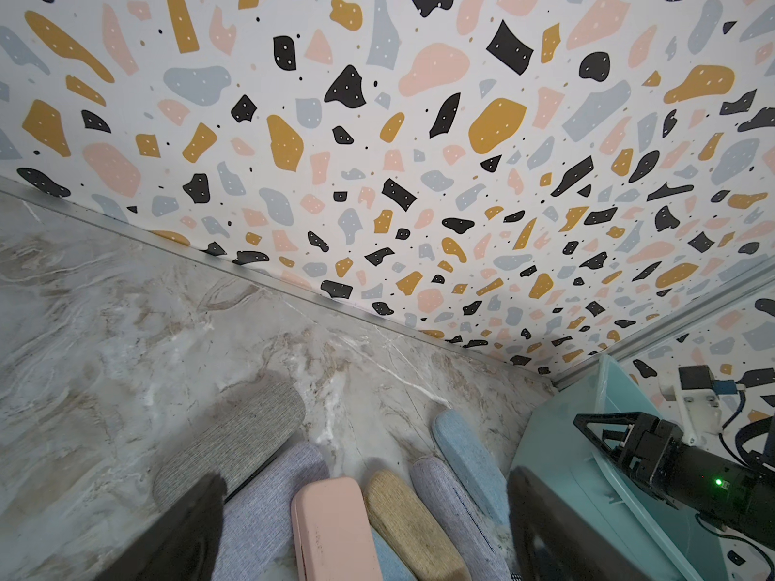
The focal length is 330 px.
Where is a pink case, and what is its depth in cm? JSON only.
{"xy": [335, 549], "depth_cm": 28.6}
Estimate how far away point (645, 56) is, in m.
0.35
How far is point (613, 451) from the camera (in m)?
0.38
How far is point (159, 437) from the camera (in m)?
0.31
